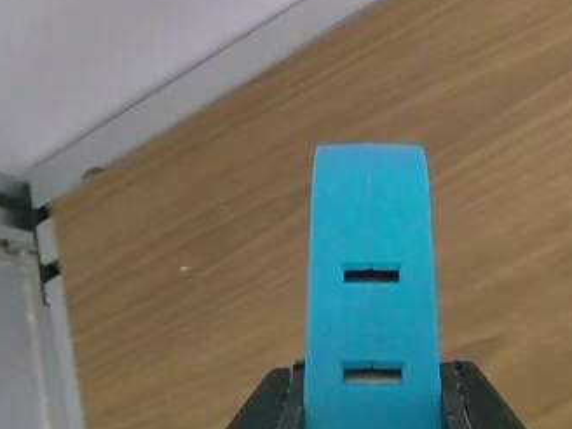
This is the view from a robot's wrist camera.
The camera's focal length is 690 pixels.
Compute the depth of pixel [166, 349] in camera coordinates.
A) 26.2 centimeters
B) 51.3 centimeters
A) 26.2 centimeters
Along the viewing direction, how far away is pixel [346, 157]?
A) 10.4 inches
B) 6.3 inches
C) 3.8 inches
C) 3.8 inches
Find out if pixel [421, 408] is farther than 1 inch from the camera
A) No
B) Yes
B) Yes
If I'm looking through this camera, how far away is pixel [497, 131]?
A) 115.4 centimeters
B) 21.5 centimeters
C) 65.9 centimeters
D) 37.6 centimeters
B) 21.5 centimeters
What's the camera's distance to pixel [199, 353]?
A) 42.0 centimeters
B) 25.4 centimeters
B) 25.4 centimeters
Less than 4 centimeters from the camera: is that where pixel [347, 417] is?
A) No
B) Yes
A) No
